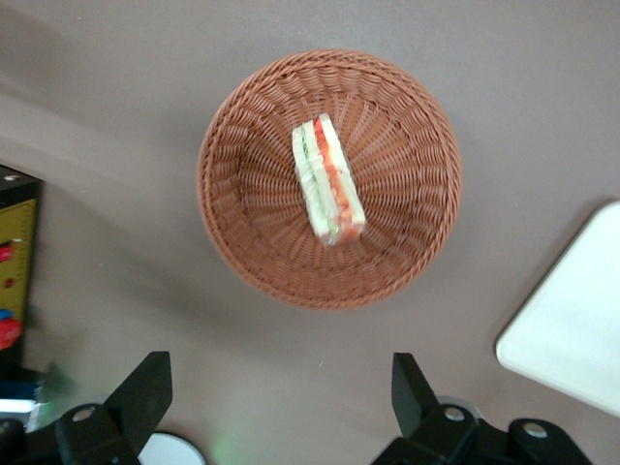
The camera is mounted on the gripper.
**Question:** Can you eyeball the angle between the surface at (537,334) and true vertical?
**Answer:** 89 degrees.

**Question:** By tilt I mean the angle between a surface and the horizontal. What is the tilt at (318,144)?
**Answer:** 58 degrees.

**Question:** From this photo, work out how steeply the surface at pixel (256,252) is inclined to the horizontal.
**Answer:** 57 degrees.

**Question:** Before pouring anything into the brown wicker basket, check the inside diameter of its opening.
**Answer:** 273 mm.

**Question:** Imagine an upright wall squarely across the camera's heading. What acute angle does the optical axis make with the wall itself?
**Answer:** 20 degrees.

